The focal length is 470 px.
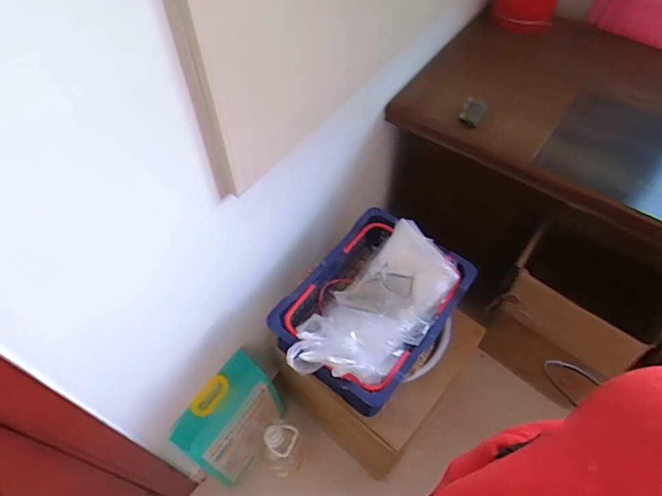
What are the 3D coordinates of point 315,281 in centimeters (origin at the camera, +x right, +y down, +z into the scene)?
(-3.3, 6.8, 96.2)

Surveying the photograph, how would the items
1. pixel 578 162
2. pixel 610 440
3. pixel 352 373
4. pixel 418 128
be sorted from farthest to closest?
pixel 418 128, pixel 578 162, pixel 352 373, pixel 610 440

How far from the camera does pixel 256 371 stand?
44.09 inches

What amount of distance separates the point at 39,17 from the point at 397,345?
876mm

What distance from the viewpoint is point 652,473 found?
0.794 ft

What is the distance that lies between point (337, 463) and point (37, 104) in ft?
3.790

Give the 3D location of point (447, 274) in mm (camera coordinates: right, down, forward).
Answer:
(234, 53, 953)

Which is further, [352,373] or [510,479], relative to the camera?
[352,373]

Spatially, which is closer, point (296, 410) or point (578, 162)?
point (578, 162)

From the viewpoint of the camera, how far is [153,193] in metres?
1.181

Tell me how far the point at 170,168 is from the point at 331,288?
51.5 centimetres

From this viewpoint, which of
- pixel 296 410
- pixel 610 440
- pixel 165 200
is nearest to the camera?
pixel 610 440

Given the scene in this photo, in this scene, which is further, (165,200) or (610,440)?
(165,200)

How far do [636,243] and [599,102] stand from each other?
12.19 inches

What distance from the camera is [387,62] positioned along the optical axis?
1365 millimetres

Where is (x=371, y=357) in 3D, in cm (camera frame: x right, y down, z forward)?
(7.2, 19.9, 85.3)

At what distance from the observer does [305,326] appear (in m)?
0.864

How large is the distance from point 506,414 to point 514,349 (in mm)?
246

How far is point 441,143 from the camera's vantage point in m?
1.068

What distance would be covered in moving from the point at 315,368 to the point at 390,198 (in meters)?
0.663

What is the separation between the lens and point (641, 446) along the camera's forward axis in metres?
0.267

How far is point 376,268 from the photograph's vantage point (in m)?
0.985

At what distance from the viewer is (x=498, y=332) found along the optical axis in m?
1.297
